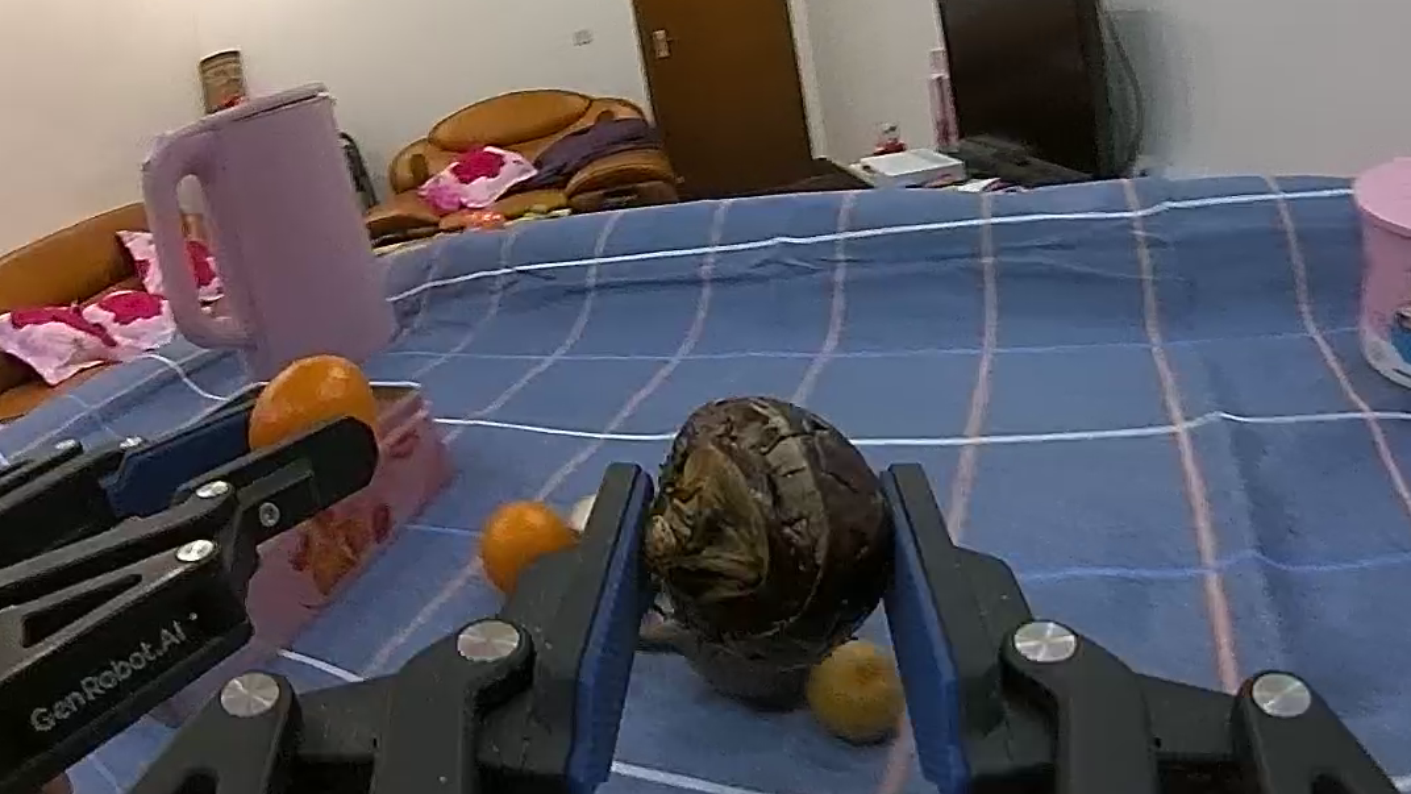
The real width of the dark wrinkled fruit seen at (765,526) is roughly 3.5 cm.
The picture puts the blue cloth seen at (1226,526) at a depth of 22.8 cm.
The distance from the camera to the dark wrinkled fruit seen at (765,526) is 10.1 cm.
